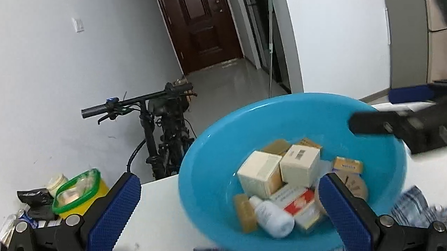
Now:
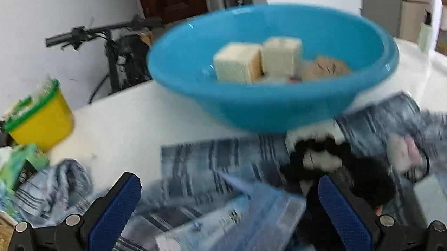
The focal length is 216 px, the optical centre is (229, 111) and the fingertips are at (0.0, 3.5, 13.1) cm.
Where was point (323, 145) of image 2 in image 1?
out of view
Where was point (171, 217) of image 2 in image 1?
out of view
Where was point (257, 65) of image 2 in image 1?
[276, 177]
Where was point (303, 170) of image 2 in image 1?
out of view
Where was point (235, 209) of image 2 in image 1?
out of view
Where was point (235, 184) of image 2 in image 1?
out of view
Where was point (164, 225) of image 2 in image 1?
out of view
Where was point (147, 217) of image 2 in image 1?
out of view
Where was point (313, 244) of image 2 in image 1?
out of view
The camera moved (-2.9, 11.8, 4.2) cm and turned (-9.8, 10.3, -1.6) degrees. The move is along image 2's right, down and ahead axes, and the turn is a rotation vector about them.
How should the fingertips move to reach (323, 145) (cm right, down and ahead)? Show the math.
In image 1: out of view, so can't triangulate
Estimated depth ~ 17.1 cm
Right of the camera ~ 8.1 cm
Down from the camera ~ 2.9 cm
Offset = (right, down, depth) - fingertips = (8.1, 2.9, 17.1) - (0.0, 3.5, 13.1) = (8.1, -0.6, 4.0) cm
Between the fingers? no
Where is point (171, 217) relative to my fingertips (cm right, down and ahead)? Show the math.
In image 1: out of view, so can't triangulate
Estimated depth ~ 16.4 cm
Right of the camera ~ -4.9 cm
Down from the camera ~ 9.0 cm
Offset = (right, down, depth) - fingertips = (-4.9, 9.0, 16.4) - (0.0, 3.5, 13.1) = (-4.9, 5.5, 3.3) cm
Between the fingers? no
